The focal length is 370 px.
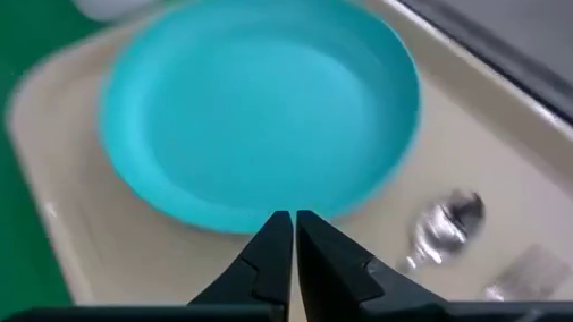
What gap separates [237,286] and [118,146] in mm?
241

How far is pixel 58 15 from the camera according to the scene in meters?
0.40

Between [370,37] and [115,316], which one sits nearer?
[115,316]

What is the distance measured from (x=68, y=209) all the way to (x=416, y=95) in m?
0.27

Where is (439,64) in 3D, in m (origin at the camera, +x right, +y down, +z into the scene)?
(0.129, -0.082, 0.319)

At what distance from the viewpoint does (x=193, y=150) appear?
288 millimetres

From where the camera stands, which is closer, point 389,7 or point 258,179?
point 258,179

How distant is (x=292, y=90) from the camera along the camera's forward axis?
0.32 metres

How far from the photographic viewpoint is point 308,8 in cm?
34.6

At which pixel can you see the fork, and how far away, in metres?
[524,272], 0.243 metres

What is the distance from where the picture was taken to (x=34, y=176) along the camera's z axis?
0.883ft

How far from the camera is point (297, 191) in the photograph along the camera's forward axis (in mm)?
267

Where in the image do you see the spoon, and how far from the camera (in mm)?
[446, 221], 262 mm

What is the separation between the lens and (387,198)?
271 millimetres

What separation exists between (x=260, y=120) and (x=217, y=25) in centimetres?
11.4

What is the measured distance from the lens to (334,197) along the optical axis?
0.840 ft

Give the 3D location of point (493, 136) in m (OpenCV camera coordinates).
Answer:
(0.161, -0.019, 0.298)

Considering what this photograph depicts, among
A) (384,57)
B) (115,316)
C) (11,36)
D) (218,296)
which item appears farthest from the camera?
(11,36)

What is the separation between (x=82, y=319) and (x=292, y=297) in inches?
8.51
